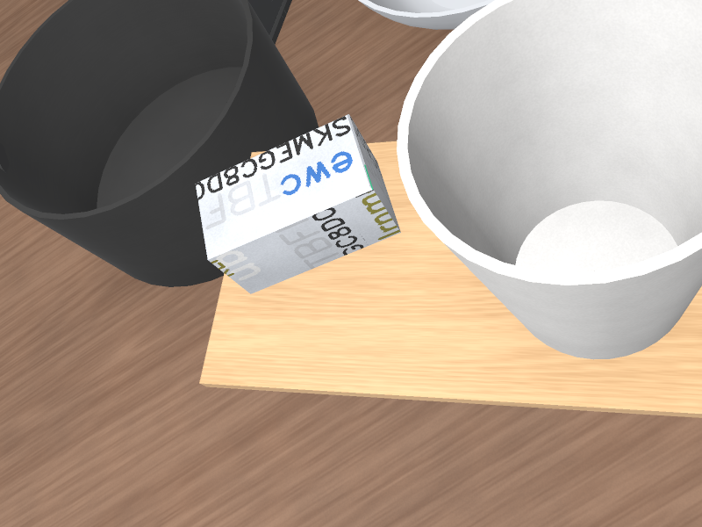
The pot at [137, 120] nearer to the lens than the box at [296, 206]? No
Which is the closer of the two, the cup at [567, 163] or the spot at [91, 496]? The cup at [567, 163]
what depth is the spot at [230, 381] at
Report lengths in inches. Approx. 11.6in
What is the true 3D distance from the spot at [392, 147] to the pot at [137, 120] (inches)? Approx. 10.0in
The spot at [392, 147] is it farther from camera than the spot at [639, 361]? Yes
Camera-wise, the spot at [235, 249] or the spot at [700, 411], which is closer? The spot at [700, 411]
The spot at [401, 268] is how far from the camera (inches)? Approx. 11.4in
